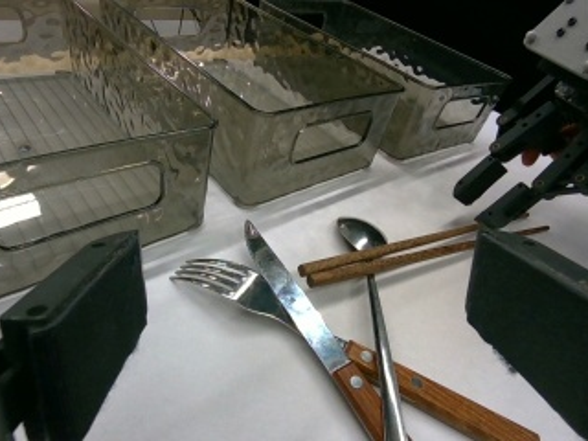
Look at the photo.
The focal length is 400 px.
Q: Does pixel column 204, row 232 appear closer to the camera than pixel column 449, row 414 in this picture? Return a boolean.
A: False
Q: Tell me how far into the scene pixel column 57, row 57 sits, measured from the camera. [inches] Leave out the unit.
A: 14.7
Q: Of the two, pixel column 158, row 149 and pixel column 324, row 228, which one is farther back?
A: pixel column 324, row 228
